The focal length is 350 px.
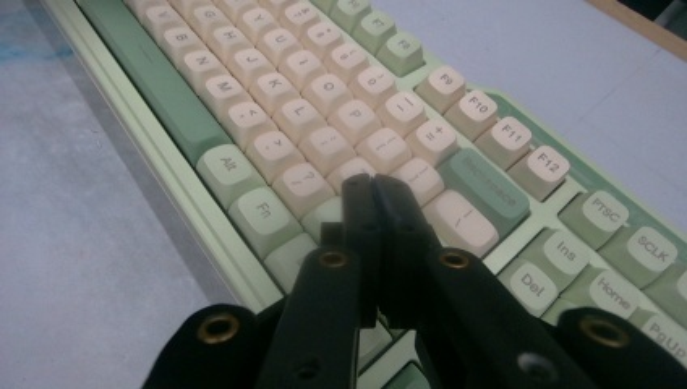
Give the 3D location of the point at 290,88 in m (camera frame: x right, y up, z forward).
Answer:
(-0.023, 0.046, 0.153)

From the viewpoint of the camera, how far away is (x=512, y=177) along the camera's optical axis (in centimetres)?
14.6

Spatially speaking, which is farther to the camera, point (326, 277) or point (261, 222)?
point (261, 222)

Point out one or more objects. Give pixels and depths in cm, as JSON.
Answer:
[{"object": "green Backspace key", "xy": [485, 193], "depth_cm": 13.4}]

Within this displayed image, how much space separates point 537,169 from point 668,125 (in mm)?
174

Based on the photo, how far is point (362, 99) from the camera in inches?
6.18

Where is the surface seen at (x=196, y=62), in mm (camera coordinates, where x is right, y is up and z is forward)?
(-64, 58, 153)

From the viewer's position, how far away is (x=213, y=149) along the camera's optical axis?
0.131 m

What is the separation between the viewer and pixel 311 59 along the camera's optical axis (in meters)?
0.163

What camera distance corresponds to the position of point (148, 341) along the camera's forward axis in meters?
0.120

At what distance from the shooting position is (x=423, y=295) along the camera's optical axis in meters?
0.073

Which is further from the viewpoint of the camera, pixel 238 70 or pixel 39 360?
pixel 238 70

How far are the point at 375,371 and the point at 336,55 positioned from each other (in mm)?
132

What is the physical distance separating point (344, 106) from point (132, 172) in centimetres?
9.7

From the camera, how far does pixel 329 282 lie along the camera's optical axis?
0.065 meters

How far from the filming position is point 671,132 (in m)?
0.232

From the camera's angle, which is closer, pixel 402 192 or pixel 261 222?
pixel 402 192

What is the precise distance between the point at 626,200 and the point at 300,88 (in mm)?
148
